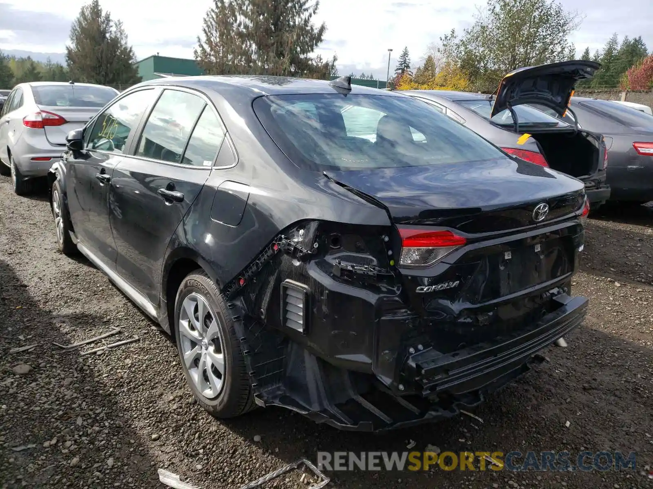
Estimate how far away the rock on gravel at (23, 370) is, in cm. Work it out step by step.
Edges: (12, 371), (32, 367)
Physical span ≈ 12.1 cm
Apparent span = √((32 − 12)² + (371 − 367)²) = 20 px
Focal length ≈ 510 px
Distance = focal length × physical span ÷ apparent span = 510 × 12.1 ÷ 20 = 308.6 cm
